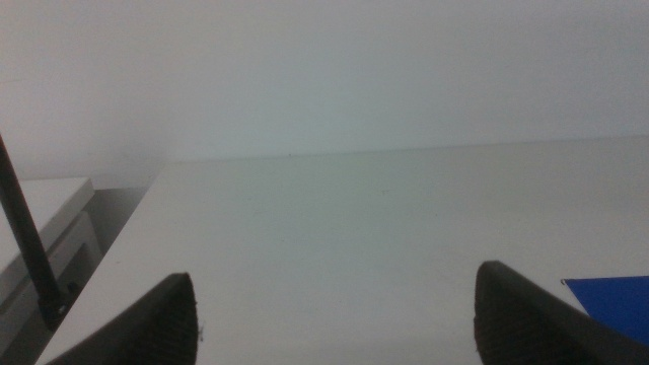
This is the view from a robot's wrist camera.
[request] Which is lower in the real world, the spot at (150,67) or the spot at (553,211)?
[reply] spot at (553,211)
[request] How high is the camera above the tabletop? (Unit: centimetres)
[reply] 24.2
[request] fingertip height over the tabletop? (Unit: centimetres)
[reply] 16.5
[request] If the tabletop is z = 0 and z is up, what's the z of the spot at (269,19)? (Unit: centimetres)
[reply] 18.5
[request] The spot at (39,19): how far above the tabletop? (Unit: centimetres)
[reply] 20.2
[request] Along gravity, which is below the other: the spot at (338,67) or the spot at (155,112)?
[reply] spot at (155,112)
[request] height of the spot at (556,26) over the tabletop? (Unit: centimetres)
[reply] 15.3
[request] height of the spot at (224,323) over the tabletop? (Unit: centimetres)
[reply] 0.0
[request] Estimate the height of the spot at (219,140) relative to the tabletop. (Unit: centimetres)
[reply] 3.3
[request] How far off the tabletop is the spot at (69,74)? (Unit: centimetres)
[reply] 13.3
